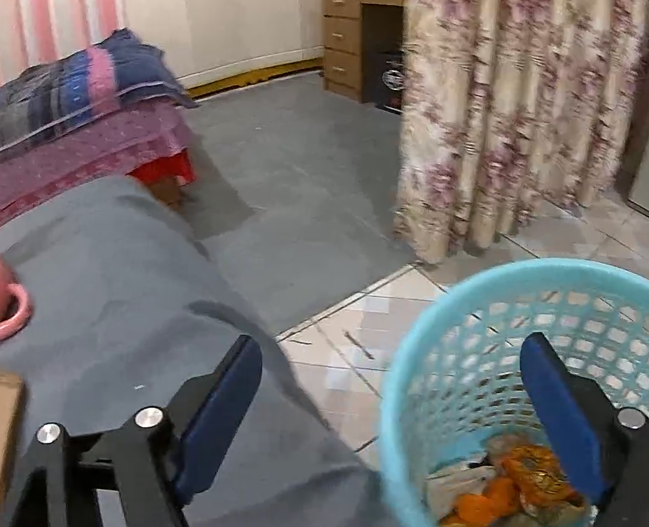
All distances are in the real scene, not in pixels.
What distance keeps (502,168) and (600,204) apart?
0.665m

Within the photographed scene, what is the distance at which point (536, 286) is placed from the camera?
25.7 cm

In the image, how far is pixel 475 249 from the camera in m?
1.020

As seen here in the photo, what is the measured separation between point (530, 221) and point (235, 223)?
0.938 m

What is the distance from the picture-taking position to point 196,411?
0.082 meters

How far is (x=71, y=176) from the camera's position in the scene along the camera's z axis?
97.3 cm

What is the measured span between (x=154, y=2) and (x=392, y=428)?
100.93 inches

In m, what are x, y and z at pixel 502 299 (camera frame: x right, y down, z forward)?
(0.128, 0.028, 0.259)

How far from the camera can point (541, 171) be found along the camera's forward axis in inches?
34.83

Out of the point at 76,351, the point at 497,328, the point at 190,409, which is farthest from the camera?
the point at 497,328

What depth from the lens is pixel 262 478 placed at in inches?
6.84

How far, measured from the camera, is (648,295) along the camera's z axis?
0.707 feet

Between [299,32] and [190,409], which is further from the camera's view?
[299,32]

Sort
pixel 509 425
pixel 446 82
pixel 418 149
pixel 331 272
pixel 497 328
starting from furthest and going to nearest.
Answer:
pixel 331 272
pixel 418 149
pixel 446 82
pixel 509 425
pixel 497 328

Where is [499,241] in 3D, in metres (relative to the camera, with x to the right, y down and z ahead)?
(0.500, -0.060, 1.037)

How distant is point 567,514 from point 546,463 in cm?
6.4

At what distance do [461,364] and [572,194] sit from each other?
100.6 centimetres

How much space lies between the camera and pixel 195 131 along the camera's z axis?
1863mm

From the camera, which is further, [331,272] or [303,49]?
[303,49]

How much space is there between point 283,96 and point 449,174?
1698 millimetres

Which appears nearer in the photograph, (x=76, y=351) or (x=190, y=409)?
(x=190, y=409)

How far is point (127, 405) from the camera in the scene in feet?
0.673

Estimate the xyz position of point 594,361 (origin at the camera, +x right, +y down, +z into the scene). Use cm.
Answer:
(23.0, 9.1, 27.2)
